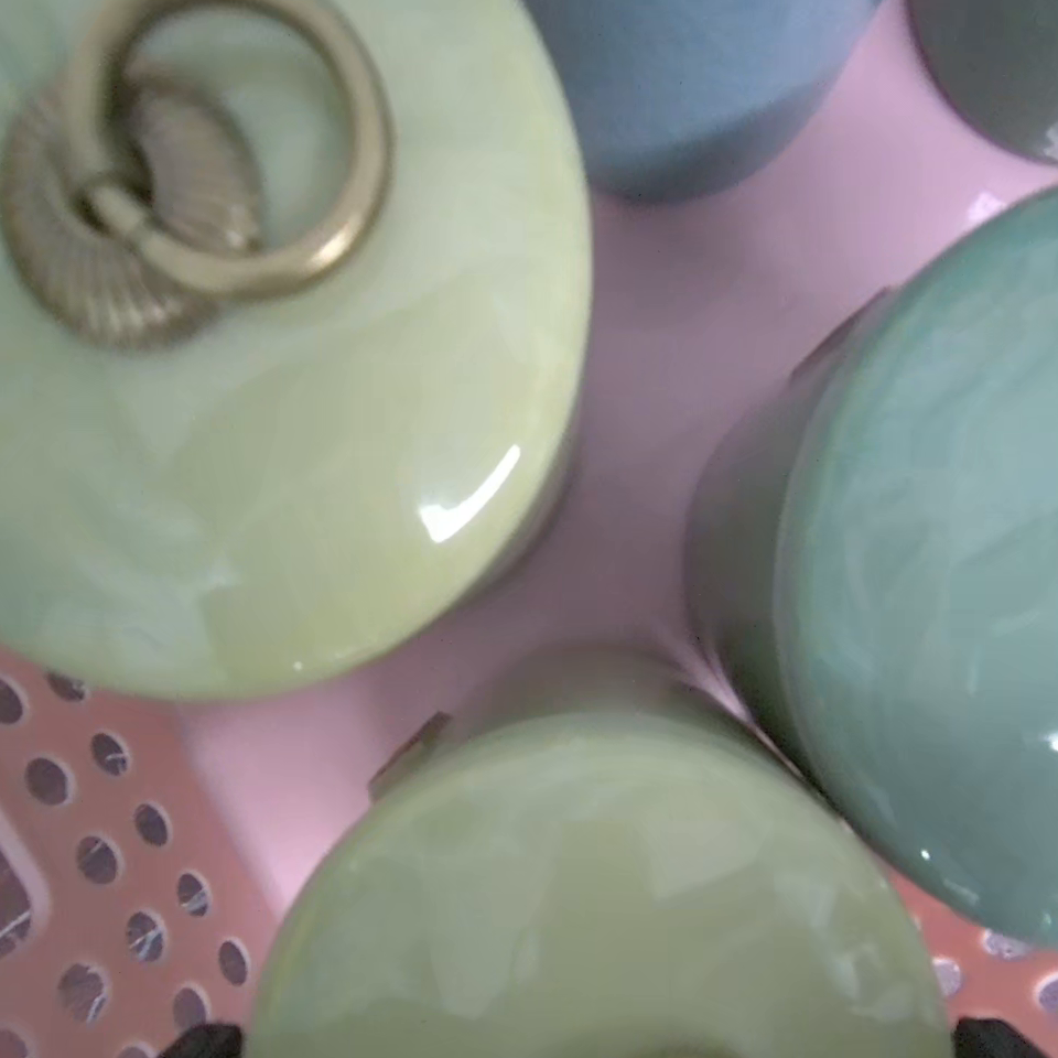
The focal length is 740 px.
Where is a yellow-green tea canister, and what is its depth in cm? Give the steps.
Location: (572, 892)
Opposite edges: (266, 973), (934, 973)
Span in pixels = 934 − 266 = 668 px
Actual span ≈ 7.0 cm
Distance from the camera = focal length × actual span ÷ span in pixels = 740 × 7.0 ÷ 668 = 7.8 cm
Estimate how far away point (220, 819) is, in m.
0.161
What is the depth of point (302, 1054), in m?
0.075
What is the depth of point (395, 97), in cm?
6.3
